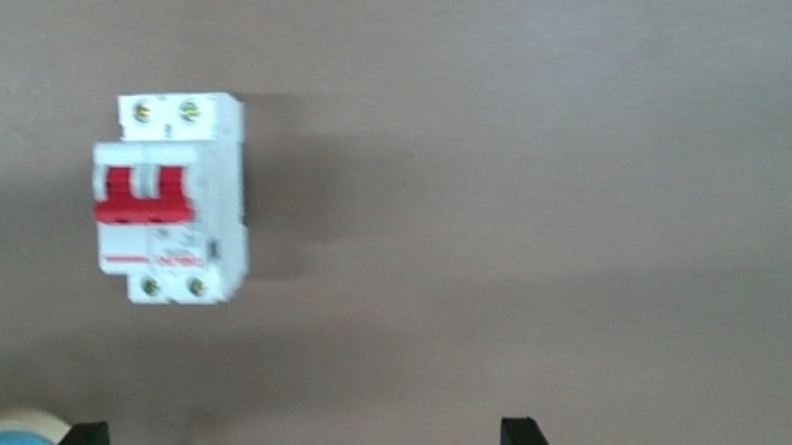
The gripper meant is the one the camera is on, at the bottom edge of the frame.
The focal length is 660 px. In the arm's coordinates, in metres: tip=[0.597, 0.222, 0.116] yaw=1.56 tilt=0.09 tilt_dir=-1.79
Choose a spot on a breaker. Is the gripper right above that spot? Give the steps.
Breaker: at (170, 201)
Going straight down, the gripper lands at: (346, 301)
Offset right in the image ~ -0.052 m
Offset up in the image ~ 0.051 m
Image right, in the arm's axes = (cos(yaw), sin(yaw)) = (cos(1.56), sin(1.56)) = (0.011, 1.000)
Image up, in the arm's axes = (-sin(yaw), cos(yaw)) = (-1.000, 0.011)
Move = offset right * image right + offset up * image up = -0.052 * (0.011, 1.000) + 0.051 * (-1.000, 0.011) = (-0.052, -0.051) m
New position = tip + move = (0.597, 0.222) + (-0.052, -0.051) = (0.545, 0.171) m
Distance to move = sqrt((-0.052)**2 + (-0.051)**2) = 0.073 m
Lined up (within 0.02 m)? 0.073 >= 0.02, so no
